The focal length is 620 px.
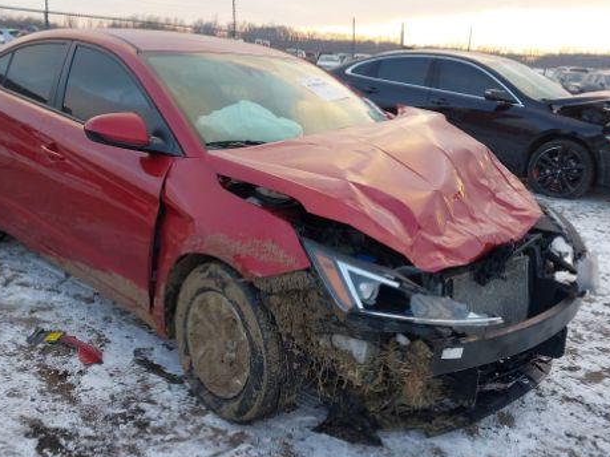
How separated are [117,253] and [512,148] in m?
5.74

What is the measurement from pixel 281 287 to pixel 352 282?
291 millimetres

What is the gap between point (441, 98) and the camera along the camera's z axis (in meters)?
7.98

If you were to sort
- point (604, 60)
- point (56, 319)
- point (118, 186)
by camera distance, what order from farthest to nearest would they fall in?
point (604, 60) > point (56, 319) > point (118, 186)

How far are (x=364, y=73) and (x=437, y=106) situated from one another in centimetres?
119

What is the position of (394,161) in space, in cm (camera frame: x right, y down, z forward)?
(41, -31, 290)

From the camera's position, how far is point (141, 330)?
139 inches

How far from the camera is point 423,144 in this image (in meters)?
3.21

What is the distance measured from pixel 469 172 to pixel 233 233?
1327 mm

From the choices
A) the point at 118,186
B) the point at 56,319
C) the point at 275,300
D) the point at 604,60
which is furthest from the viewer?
the point at 604,60

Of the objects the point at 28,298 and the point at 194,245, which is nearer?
the point at 194,245

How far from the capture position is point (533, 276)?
3.00 metres

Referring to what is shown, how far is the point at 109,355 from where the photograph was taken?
3236 millimetres

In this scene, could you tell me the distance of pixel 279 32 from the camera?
1378 inches

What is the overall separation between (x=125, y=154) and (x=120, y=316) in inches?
44.6

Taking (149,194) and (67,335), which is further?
(67,335)

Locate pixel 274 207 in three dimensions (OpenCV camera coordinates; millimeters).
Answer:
(-126, -83, 2533)

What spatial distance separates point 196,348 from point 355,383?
2.81 ft

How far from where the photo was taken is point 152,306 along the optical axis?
3.02 m

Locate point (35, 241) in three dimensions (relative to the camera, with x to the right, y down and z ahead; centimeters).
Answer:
(-171, 8, 387)

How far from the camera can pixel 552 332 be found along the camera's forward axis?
2739mm

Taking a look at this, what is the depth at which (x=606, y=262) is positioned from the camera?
5.28 meters

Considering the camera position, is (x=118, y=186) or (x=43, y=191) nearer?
(x=118, y=186)
